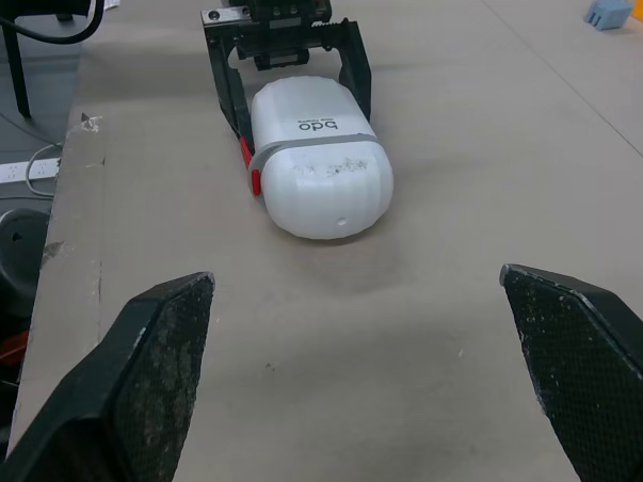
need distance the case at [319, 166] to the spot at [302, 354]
I'd say 8.7 centimeters.
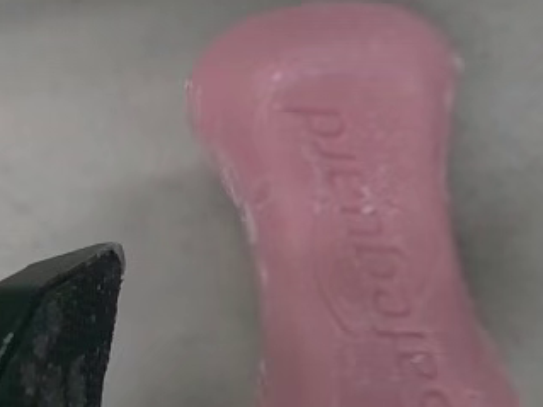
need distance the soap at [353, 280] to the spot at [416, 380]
I'd say 1.8 centimeters.
